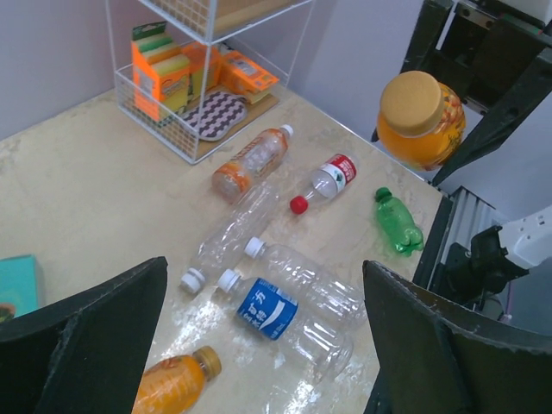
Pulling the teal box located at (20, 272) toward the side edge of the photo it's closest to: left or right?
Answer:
left
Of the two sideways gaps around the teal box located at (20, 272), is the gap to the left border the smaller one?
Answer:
yes
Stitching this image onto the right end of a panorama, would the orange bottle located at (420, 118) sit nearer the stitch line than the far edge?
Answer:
no
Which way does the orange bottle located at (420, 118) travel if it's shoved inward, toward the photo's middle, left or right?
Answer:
left
